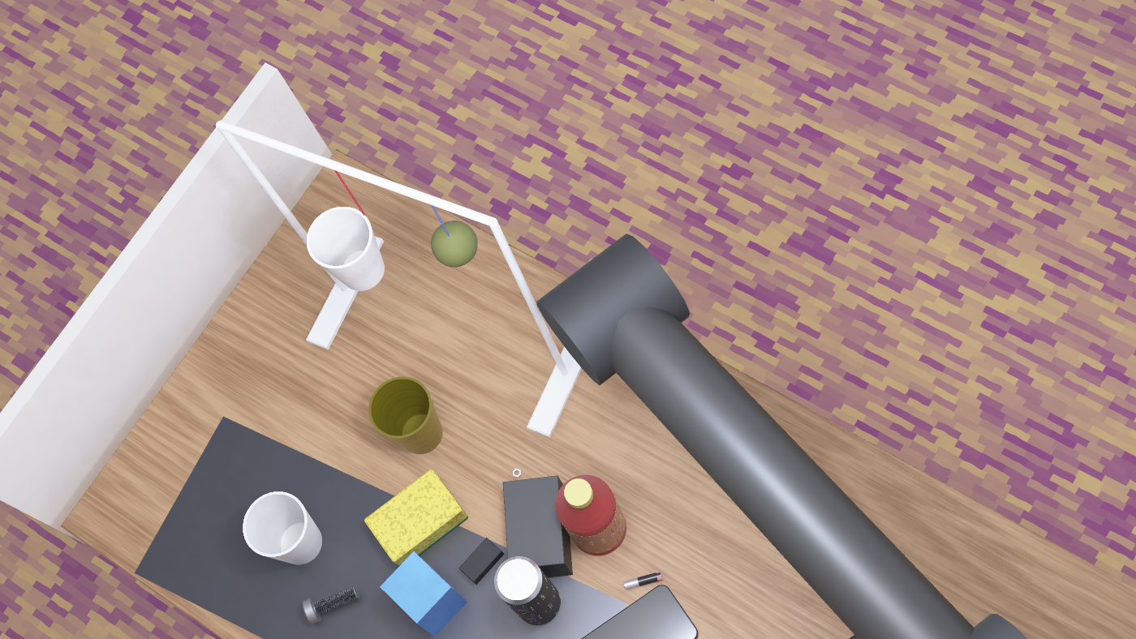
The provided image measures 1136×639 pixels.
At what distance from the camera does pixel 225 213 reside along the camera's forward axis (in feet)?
6.568

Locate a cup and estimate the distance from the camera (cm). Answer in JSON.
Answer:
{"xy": [344, 246], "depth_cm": 171.8}

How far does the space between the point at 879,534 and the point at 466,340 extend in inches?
29.93

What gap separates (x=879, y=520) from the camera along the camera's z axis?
1.789 meters

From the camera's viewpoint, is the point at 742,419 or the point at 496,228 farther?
the point at 496,228

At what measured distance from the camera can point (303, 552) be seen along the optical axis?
1823 mm

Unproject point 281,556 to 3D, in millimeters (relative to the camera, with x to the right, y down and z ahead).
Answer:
(-328, 272, 1792)

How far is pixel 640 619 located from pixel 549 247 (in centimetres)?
127.7

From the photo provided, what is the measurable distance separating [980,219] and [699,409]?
5.308 feet

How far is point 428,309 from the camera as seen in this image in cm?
197.2

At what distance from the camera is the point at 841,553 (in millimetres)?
1297

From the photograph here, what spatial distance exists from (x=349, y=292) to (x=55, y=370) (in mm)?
368

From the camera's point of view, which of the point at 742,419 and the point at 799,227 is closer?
the point at 742,419

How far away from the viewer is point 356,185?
2.053 meters

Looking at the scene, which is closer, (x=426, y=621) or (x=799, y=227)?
(x=426, y=621)

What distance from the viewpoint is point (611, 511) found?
172.0 cm

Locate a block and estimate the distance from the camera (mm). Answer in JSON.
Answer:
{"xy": [423, 594], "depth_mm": 1750}

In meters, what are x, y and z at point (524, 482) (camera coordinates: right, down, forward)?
(-0.050, 0.188, 1.804)

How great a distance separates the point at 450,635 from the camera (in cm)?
181.7
